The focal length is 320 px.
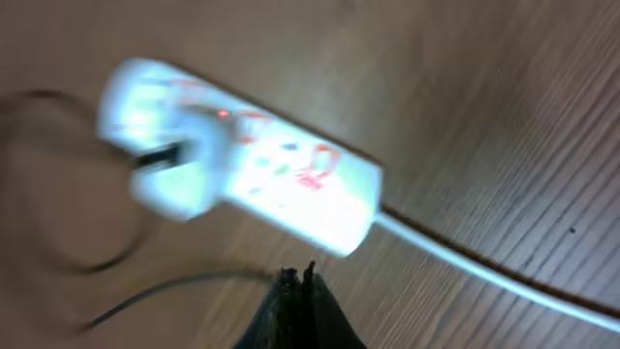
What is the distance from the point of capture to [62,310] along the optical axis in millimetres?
315

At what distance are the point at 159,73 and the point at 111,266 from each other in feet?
0.61

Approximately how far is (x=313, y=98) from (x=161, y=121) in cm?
10.6

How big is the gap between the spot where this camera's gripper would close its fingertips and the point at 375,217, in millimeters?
137

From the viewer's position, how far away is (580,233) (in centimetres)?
20.1

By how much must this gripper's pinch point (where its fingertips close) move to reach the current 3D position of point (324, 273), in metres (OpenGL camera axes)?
(0.013, -0.044, -0.151)

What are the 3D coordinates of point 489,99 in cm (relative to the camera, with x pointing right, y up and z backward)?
(11.4, 4.6, -19.6)

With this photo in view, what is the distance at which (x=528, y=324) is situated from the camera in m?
0.22

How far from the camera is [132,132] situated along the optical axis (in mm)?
224

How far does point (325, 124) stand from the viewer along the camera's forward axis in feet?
0.72

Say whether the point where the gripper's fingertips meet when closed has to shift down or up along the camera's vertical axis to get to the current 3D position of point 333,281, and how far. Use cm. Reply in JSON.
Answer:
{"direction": "down", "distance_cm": 5.0}

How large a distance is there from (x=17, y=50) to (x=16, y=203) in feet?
0.46

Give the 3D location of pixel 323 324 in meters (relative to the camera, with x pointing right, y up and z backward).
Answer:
(0.003, -0.030, -0.063)

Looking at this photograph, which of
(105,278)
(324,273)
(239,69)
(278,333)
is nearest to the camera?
(278,333)

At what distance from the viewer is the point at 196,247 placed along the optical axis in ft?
0.87

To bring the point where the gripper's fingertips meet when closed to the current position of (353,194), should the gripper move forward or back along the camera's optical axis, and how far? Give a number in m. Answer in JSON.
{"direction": "forward", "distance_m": 0.110}

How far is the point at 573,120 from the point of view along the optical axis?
0.19 metres

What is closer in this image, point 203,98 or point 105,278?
point 203,98

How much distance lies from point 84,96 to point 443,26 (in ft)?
0.90

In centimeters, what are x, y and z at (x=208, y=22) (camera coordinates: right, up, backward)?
(-7.0, 10.6, -22.2)

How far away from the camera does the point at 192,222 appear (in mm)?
260

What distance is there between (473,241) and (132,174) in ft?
0.88

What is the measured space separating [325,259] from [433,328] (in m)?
0.10

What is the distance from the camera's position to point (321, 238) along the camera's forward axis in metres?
0.22

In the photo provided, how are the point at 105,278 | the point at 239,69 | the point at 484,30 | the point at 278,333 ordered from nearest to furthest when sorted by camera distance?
the point at 278,333 → the point at 484,30 → the point at 239,69 → the point at 105,278

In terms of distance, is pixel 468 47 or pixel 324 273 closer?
pixel 468 47

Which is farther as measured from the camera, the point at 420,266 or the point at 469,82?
the point at 420,266
